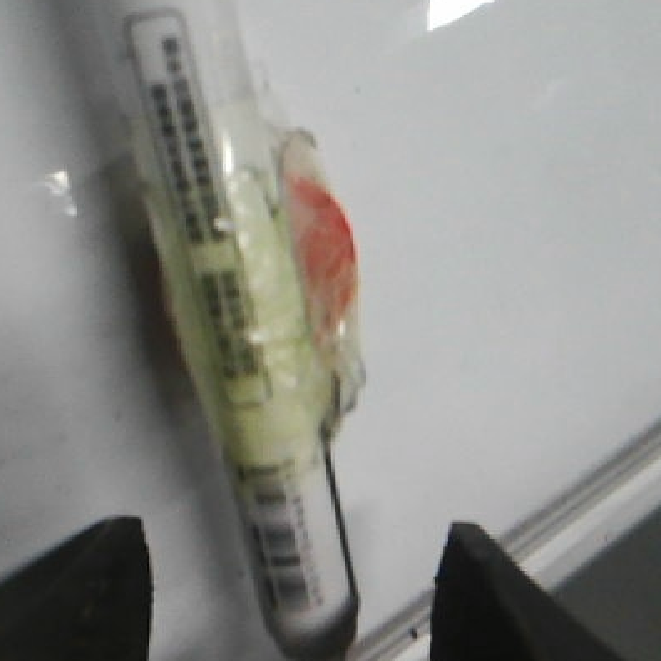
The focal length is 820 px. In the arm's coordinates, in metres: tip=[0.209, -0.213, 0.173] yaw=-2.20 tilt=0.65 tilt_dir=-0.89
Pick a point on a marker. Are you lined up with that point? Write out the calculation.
Marker: pixel (250, 226)
Where the gripper would land if it went straight down: (297, 579)
Error right in the picture ≈ -0.014 m
Error up in the picture ≈ 0.039 m
Picture right, in the arm's axes = (cos(yaw), sin(yaw)) = (cos(-2.20), sin(-2.20)) = (-0.589, -0.808)
Picture up, in the arm's axes = (-sin(yaw), cos(yaw)) = (0.808, -0.589)
Move = error right × picture right + error up × picture up = -0.014 × (-0.589, -0.808) + 0.039 × (0.808, -0.589) = (0.040, -0.012) m
Goal = tip + move = (0.209, -0.213) + (0.040, -0.012) = (0.249, -0.225) m
Length of the move = √(0.040² + (-0.012)²) = 0.042 m
Lined up (within 0.02 m)? 0.042 ≥ 0.02, so no
